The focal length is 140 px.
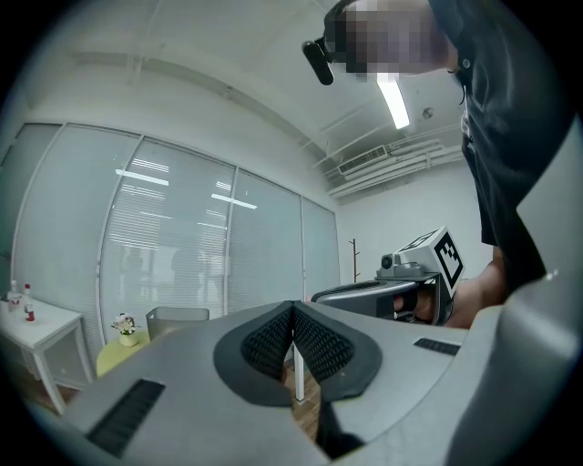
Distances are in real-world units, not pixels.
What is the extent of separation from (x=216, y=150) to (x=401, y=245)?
305.9 centimetres

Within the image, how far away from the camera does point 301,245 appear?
77.59 inches

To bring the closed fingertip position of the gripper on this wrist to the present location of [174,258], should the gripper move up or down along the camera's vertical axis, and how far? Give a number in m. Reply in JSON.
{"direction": "down", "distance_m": 0.134}

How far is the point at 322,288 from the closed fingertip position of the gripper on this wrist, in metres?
2.23

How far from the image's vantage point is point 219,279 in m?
1.15

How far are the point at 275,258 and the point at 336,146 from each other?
2355 millimetres

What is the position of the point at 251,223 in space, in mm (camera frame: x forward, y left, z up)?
(1482, 442, 130)

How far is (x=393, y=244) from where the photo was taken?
2106 millimetres

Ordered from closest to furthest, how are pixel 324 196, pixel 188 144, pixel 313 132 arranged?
1. pixel 188 144
2. pixel 313 132
3. pixel 324 196

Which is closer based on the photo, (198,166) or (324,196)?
(198,166)

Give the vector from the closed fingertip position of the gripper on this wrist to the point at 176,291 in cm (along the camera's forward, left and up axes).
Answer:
(76.7, 94.5, -40.6)

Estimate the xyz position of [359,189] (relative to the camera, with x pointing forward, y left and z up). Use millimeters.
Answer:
(2498, -1332, 902)

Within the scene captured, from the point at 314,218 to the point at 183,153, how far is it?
200.5 cm

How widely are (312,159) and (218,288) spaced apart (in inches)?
109.45

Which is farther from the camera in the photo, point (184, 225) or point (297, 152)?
point (297, 152)

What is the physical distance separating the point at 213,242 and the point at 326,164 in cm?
268.1

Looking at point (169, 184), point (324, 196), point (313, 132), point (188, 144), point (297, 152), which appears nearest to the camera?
point (169, 184)

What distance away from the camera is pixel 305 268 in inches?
76.04

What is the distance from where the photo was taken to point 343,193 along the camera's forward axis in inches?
103.88

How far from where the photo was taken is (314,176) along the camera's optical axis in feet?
8.33

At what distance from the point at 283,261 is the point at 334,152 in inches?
80.87

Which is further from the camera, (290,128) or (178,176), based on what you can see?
(290,128)

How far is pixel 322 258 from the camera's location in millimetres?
2250

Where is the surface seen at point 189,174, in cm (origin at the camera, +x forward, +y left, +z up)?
(109.4, 98.8, 59.2)

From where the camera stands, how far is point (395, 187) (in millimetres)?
2249

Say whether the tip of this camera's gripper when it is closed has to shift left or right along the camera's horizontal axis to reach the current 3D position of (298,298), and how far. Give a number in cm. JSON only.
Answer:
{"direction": "right", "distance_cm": 7.6}

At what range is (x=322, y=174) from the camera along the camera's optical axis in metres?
2.76
